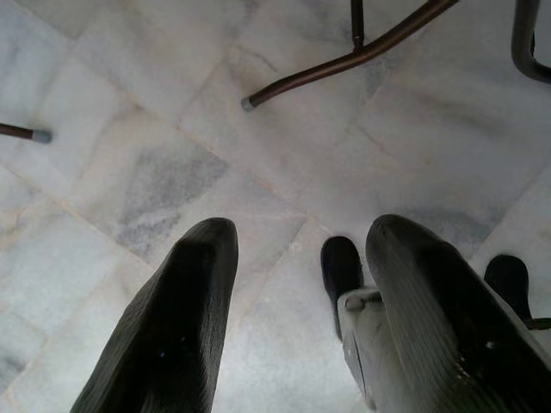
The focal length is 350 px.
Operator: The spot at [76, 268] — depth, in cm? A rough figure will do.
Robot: 70 cm.
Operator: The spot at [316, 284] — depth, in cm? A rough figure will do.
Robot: 66 cm.
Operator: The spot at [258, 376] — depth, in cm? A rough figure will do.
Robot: 66 cm.
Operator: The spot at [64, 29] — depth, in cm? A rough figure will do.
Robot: 74 cm.
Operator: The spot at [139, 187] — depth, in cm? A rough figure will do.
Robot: 70 cm.
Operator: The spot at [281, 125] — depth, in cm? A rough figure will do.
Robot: 68 cm.
